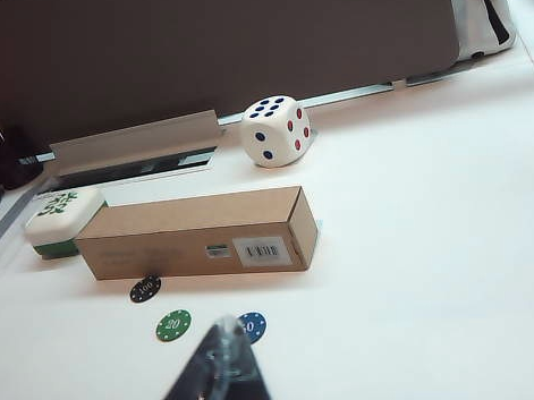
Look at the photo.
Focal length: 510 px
Edge to edge, how wide is the box at (257, 230)?
Around 8.8 cm, I'd say.
Which of these is closer to the viewer: the blue chip at (252, 321) or the dice at (274, 125)?
The blue chip is nearer the lens.
need width of the dice at (274, 125)
Around 10.6 cm across.
Please tell me how long the box at (257, 230) is.
About 29.7 cm.
